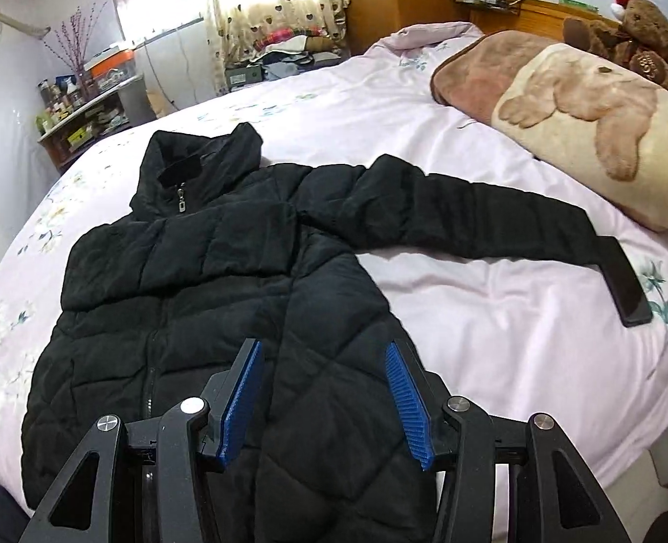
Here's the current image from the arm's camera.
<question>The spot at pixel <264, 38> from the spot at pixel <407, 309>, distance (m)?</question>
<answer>about 1.768 m</answer>
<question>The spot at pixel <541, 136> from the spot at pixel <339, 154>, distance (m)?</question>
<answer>about 0.387 m</answer>
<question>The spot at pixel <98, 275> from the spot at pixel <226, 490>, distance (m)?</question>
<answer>about 0.341 m</answer>
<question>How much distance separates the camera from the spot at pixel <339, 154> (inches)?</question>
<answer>about 20.2 in</answer>
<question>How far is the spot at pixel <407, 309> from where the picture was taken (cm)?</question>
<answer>about 29.0 cm</answer>
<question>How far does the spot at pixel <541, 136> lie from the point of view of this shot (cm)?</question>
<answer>about 41.4 cm</answer>
